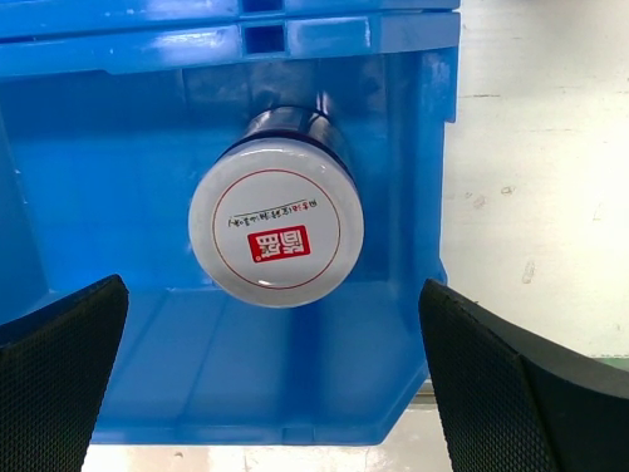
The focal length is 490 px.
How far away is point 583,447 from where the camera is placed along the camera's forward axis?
0.220 feet

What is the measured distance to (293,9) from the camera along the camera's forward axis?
13.2cm

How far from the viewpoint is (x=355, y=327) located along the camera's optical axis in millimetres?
247

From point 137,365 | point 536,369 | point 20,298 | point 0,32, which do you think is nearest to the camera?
point 536,369

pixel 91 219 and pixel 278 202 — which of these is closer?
pixel 278 202

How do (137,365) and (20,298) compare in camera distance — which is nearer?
(137,365)

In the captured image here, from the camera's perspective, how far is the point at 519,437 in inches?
3.37

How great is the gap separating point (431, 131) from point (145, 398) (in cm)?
16.2

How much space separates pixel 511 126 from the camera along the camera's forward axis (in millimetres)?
252

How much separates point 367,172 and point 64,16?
16.1 cm

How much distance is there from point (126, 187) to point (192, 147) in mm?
45

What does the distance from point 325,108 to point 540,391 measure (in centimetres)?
19.4

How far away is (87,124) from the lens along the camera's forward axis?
0.832ft

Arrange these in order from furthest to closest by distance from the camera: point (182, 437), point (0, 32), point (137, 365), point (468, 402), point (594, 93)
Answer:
1. point (594, 93)
2. point (137, 365)
3. point (182, 437)
4. point (0, 32)
5. point (468, 402)

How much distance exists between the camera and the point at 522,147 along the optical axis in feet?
0.841

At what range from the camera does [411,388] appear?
0.676ft

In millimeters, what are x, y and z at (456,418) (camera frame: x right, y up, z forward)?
(34, -43, 117)

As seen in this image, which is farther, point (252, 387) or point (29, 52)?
point (252, 387)

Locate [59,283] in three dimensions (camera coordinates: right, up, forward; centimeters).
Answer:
(-15.4, -2.8, 28.9)

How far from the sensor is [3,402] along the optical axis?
0.280ft

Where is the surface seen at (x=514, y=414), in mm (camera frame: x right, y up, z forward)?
(35, -32, 88)

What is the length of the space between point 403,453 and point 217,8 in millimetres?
302

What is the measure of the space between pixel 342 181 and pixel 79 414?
102 mm
